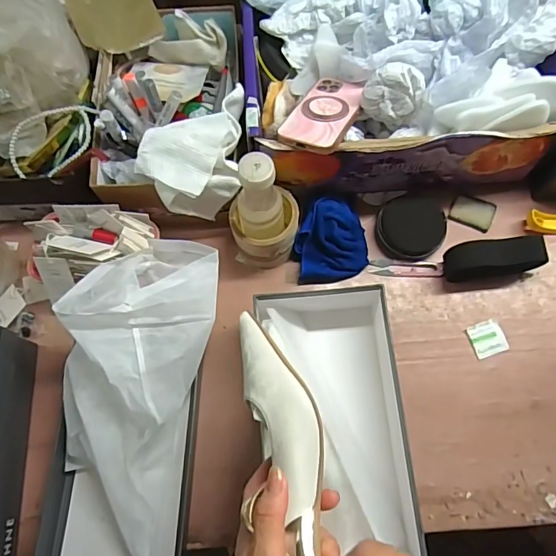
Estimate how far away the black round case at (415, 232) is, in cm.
63.8
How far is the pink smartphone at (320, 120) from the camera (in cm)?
57.0
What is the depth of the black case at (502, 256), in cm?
60.5
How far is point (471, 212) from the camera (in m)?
0.653
